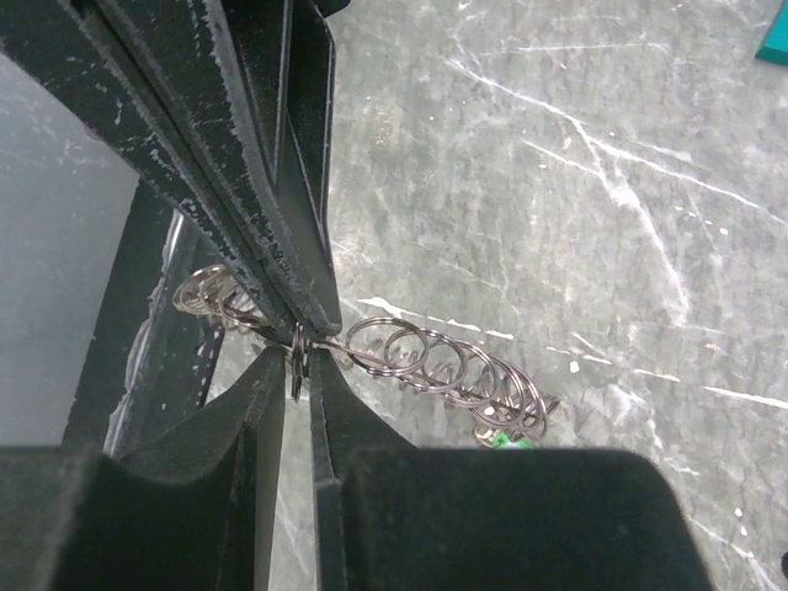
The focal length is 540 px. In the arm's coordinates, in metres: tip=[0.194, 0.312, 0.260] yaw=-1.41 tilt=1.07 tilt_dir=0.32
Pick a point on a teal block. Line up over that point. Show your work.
Teal block: at (786, 42)
Where the gripper would land: (407, 377)
Offset right in the image ≈ 0.249 m
Offset up in the image ≈ 0.209 m
Image right, in the arm's axes = (cos(yaw), sin(yaw)) = (cos(-1.41), sin(-1.41)) = (0.160, -0.987)
Image up, in the arm's axes = (-sin(yaw), cos(yaw)) = (0.987, 0.160)
Move = offset right × image right + offset up × image up = 0.249 × (0.160, -0.987) + 0.209 × (0.987, 0.160) = (0.246, -0.212) m
New position = tip + move = (0.194, 0.312) + (0.246, -0.212) = (0.440, 0.100) m
Distance to move = √(0.246² + (-0.212)²) = 0.325 m
Lined up already (within 0.02 m)? 0.325 ≥ 0.02, so no
